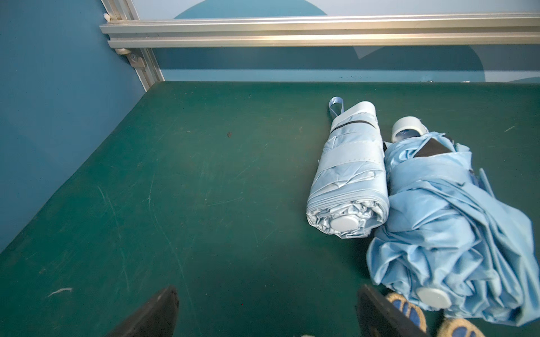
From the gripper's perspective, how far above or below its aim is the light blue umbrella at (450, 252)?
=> 0.8 centimetres up
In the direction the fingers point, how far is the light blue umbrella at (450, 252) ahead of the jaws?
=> 1.6 centimetres
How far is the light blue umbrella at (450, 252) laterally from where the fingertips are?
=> 10.4 centimetres right
